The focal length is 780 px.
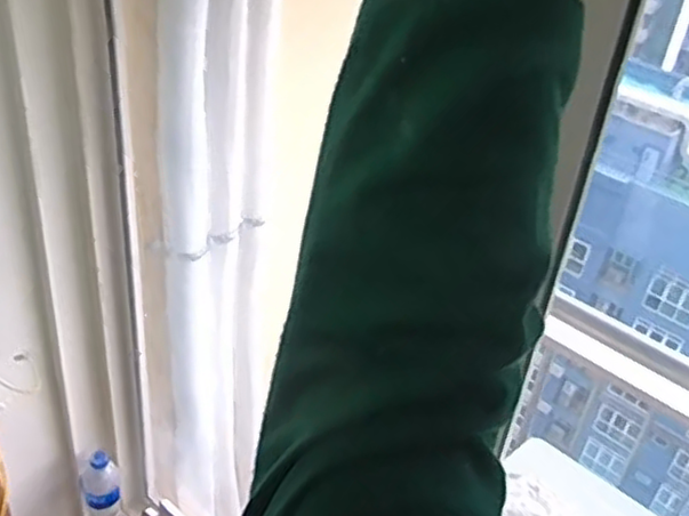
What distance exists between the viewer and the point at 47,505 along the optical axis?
126.9cm

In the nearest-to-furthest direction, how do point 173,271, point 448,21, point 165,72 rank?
point 448,21, point 165,72, point 173,271

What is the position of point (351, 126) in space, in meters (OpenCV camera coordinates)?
(0.002, -0.048, 0.288)

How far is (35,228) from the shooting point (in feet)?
3.395

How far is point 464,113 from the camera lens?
0.879 feet

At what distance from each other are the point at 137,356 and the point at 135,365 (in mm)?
17

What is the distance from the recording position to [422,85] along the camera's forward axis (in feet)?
0.881

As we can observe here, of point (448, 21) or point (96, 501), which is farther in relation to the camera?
point (96, 501)

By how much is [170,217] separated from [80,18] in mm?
307

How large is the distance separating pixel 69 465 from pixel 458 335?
1145 mm

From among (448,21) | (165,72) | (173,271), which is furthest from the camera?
(173,271)

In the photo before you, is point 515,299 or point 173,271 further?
point 173,271

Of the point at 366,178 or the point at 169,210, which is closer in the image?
the point at 366,178

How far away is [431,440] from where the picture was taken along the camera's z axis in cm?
27.2

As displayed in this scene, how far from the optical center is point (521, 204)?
0.281 m

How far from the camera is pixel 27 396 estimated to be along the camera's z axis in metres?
1.118

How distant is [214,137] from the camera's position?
1.096 meters

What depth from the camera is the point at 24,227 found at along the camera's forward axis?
102.8 centimetres

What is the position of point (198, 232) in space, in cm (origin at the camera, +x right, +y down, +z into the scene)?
(-21.6, -3.8, 114.4)

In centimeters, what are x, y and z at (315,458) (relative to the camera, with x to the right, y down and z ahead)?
(-1.0, 7.1, 27.4)

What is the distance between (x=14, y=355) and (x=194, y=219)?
322 mm

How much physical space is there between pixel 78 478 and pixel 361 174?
1164mm

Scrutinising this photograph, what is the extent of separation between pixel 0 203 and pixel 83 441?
467 millimetres
